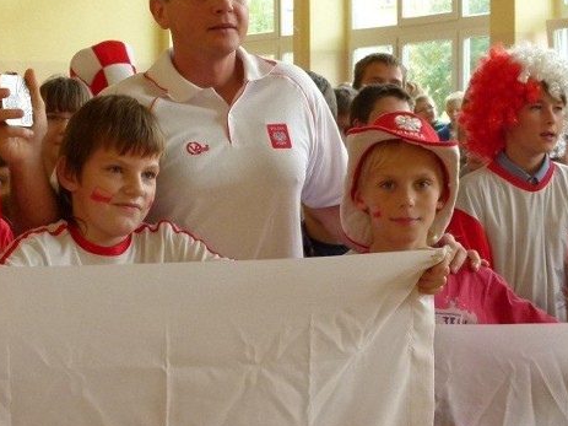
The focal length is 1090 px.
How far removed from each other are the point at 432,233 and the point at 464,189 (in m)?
0.37

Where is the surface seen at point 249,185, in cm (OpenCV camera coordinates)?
(-8, -6, 242)

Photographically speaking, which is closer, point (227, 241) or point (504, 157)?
point (227, 241)

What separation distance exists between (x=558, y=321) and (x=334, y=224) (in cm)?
62

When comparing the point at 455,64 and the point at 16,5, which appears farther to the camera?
the point at 16,5

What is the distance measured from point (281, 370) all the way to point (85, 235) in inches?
19.5

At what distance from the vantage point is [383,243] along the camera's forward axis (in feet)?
8.12

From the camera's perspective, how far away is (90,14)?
13.1 metres

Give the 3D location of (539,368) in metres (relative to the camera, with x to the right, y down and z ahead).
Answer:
(0.54, 0.33, 2.29)

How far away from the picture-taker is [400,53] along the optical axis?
35.2 ft

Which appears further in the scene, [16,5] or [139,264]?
[16,5]

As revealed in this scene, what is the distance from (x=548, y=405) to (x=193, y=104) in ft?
3.34

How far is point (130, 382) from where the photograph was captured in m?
2.01

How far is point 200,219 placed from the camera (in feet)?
7.87

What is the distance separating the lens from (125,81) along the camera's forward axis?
8.29 ft

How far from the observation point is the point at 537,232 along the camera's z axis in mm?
2811

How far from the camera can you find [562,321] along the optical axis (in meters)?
2.81

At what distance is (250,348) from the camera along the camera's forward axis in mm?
2067

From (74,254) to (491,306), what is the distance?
0.96m

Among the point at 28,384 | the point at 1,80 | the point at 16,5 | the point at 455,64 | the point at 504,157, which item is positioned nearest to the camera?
the point at 28,384

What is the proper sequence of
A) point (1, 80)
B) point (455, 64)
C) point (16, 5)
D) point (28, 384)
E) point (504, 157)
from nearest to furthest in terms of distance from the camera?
point (28, 384) → point (1, 80) → point (504, 157) → point (455, 64) → point (16, 5)

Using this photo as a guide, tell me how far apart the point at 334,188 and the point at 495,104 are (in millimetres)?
627

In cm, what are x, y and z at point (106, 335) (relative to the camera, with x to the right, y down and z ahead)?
(-33, 23, 200)
